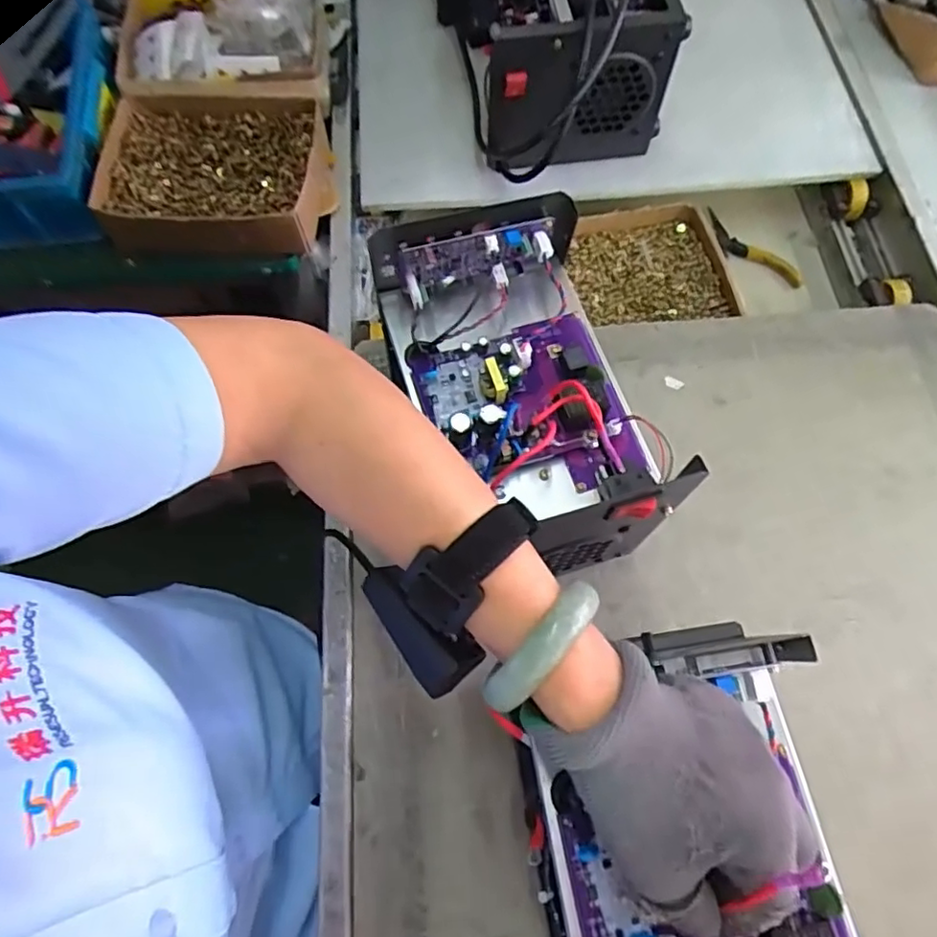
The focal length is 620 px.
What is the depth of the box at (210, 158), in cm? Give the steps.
Edges: (91, 187), (336, 189)
Physical span: about 26.6 cm
Apparent span = sqrt((336 - 91)^2 + (189 - 187)^2) = 245 px
Distance from the camera = focal length * physical span / apparent span = 620 * 26.6 / 245 = 67.3 cm
